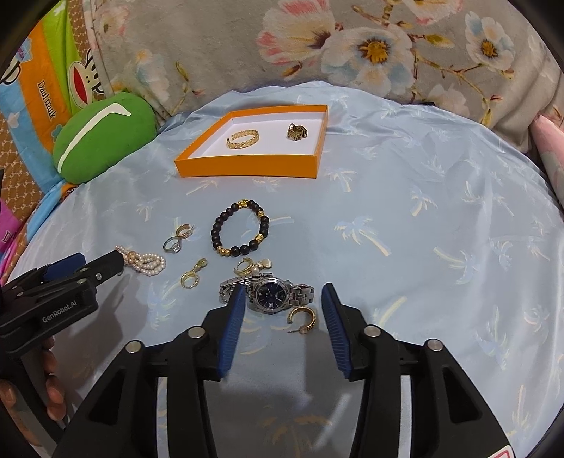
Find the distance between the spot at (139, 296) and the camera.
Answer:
Roughly 15.7cm.
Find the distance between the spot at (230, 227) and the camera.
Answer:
Roughly 20.7cm.
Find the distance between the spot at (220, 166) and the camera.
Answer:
Roughly 27.1cm.
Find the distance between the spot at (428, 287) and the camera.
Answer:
Roughly 13.8cm.
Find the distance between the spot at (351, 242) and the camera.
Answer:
Roughly 17.9cm.
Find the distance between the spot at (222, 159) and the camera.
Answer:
Roughly 26.1cm.
